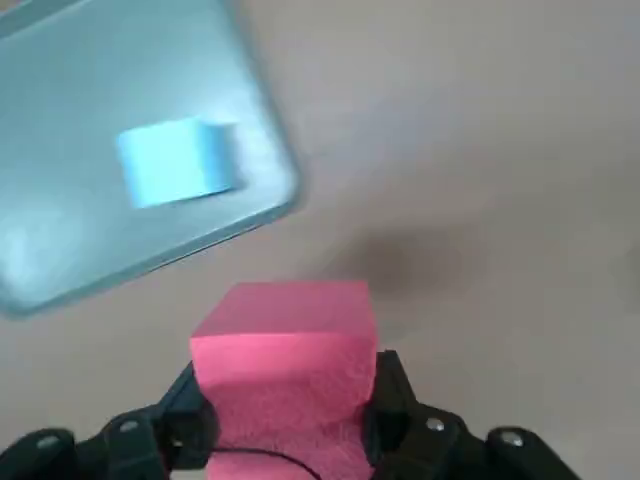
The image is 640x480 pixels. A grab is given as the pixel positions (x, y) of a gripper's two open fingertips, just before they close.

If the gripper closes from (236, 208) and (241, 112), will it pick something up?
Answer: No

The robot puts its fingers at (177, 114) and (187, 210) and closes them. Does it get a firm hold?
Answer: Yes

